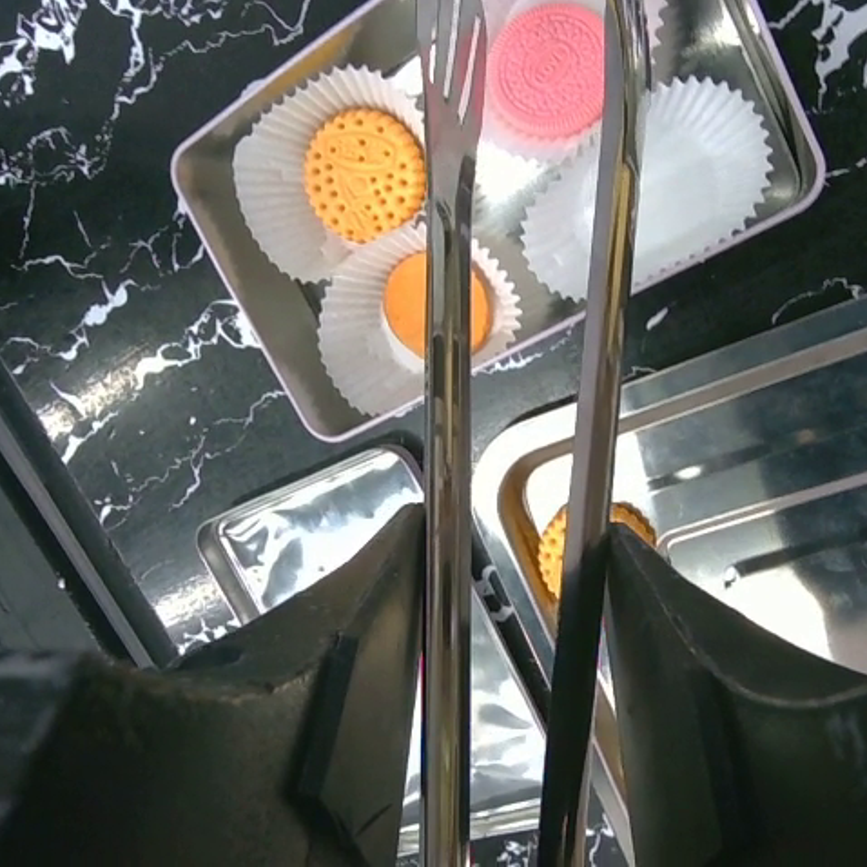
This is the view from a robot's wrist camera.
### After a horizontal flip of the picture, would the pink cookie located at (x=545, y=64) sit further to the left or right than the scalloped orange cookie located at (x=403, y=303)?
left

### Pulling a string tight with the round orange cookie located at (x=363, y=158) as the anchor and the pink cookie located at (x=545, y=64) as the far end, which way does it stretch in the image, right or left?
right

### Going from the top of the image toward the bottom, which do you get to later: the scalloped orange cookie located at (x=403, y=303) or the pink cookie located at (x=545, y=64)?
the scalloped orange cookie

